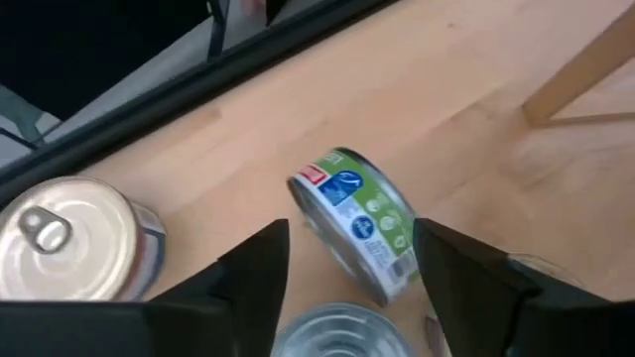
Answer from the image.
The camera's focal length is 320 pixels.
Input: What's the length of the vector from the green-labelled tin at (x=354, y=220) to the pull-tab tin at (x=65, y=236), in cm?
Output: They're about 16.7cm apart.
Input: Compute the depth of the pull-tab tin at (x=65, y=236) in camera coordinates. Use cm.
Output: I'd say 18.3cm.
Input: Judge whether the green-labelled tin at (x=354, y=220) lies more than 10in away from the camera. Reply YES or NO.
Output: NO.
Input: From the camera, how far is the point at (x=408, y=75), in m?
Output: It's about 0.256m away.
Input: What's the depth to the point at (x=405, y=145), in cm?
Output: Its depth is about 23.8cm.
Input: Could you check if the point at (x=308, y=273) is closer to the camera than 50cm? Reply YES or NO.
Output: YES.
